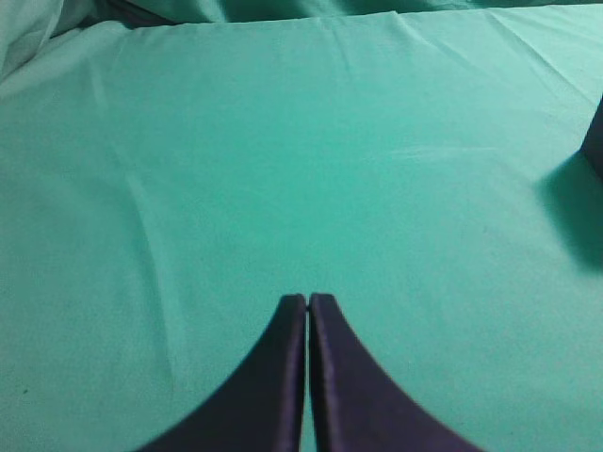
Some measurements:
How far apart, point to point, are pixel (x=430, y=352) and the cube @ (x=595, y=142)?
=> 229 millimeters.
Between pixel (x=518, y=84) and the cube @ (x=595, y=142), which is at greater depth?
=> Pixel (x=518, y=84).
Could you check if pixel (x=465, y=158) is closer to the camera than 200 millimeters?
=> No.
Could you estimate how far pixel (x=430, y=352) is from the camera?
=> 253 millimeters.
What's the distance to pixel (x=282, y=200) from the camera position?
=> 354 millimeters.
